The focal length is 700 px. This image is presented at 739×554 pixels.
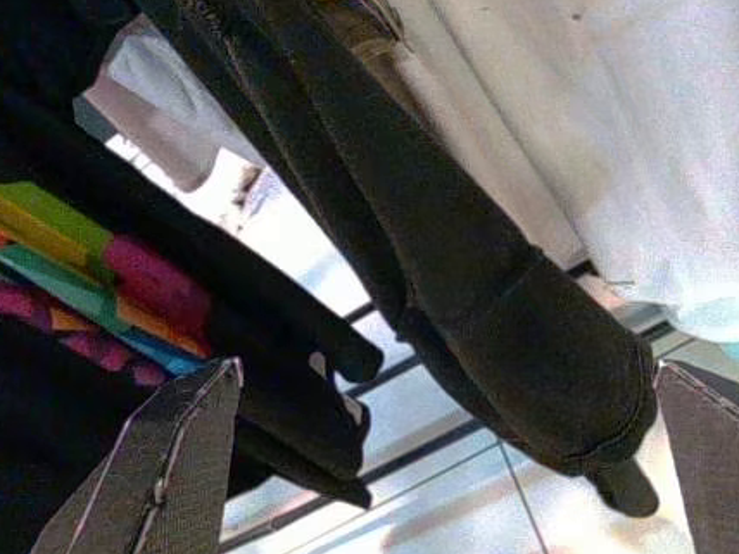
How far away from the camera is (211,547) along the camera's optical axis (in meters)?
0.10

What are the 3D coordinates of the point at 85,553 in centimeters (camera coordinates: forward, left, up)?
(7.1, 2.9, -2.8)

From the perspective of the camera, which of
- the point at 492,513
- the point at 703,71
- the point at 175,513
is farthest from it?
the point at 492,513

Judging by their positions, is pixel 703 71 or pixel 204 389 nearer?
pixel 204 389

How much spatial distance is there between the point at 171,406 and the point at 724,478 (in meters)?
0.07

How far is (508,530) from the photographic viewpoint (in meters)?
0.76

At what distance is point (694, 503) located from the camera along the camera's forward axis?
0.10m

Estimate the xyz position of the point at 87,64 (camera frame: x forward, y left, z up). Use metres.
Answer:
(0.480, 0.191, 0.145)

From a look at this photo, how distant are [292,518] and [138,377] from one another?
495 mm

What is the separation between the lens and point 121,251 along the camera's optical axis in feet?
1.58

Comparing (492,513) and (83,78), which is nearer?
(83,78)

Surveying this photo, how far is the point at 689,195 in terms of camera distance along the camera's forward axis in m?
0.45

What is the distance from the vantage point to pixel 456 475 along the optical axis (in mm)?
827

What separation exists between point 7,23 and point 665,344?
0.68 meters

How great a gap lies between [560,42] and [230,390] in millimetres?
363

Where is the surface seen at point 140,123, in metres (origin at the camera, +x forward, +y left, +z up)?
(0.609, 0.197, 0.133)

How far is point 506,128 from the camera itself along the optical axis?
492mm

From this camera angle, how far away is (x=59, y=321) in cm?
44.1

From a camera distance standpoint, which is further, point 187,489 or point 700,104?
point 700,104

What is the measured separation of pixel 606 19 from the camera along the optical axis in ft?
1.23

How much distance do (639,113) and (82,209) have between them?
1.197ft

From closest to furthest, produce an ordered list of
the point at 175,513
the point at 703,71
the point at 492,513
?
the point at 175,513
the point at 703,71
the point at 492,513

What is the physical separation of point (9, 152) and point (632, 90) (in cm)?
38.0
